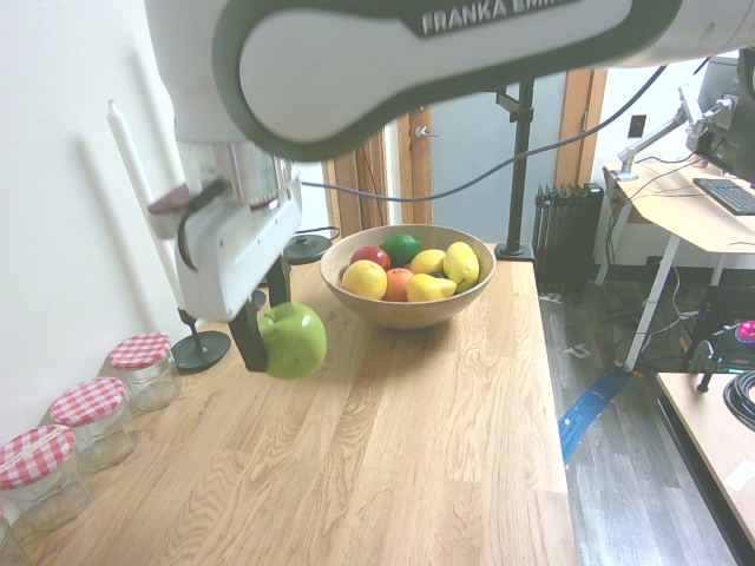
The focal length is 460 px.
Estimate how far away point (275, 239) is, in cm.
44.2
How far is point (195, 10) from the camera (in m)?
0.302
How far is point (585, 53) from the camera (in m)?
0.258
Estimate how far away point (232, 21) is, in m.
0.246
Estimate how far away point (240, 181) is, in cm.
36.1
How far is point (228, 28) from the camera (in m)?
0.249
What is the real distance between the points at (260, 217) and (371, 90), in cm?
19.6
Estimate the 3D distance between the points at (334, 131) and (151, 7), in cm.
17.0
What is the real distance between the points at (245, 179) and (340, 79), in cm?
14.8
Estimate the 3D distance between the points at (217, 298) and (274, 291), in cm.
15.1
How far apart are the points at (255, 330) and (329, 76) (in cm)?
25.5
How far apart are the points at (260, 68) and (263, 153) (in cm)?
12.5
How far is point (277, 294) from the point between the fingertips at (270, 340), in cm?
4.9
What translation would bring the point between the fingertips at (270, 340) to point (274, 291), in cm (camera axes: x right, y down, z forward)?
0.3, -5.1, 0.5
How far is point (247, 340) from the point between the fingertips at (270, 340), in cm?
5.6
